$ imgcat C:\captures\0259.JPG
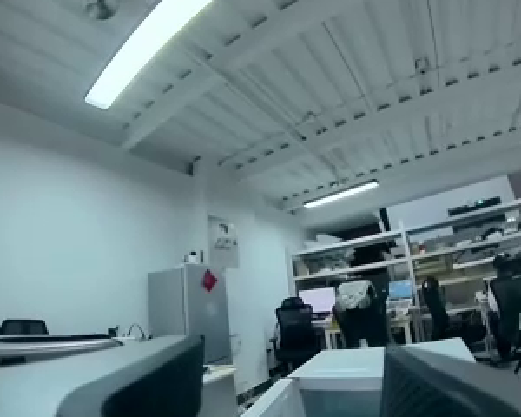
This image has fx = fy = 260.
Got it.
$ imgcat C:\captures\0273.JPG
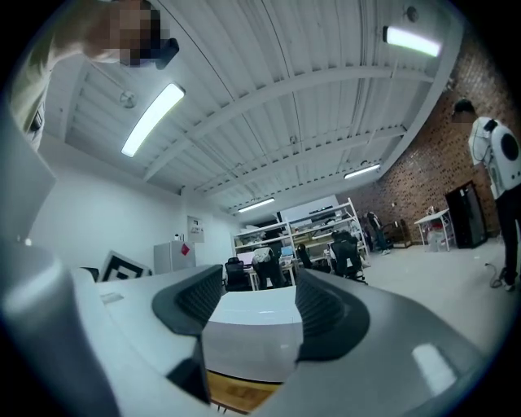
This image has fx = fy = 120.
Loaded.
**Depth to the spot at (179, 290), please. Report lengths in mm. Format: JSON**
{"value_mm": 49}

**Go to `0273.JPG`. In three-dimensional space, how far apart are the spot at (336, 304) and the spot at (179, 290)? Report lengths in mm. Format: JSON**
{"value_mm": 82}

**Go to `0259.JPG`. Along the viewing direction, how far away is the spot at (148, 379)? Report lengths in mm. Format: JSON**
{"value_mm": 72}

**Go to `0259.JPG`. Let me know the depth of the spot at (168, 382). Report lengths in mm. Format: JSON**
{"value_mm": 80}

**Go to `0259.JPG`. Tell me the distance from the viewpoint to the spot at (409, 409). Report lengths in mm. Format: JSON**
{"value_mm": 69}

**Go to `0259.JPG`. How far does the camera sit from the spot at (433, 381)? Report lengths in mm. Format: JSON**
{"value_mm": 62}

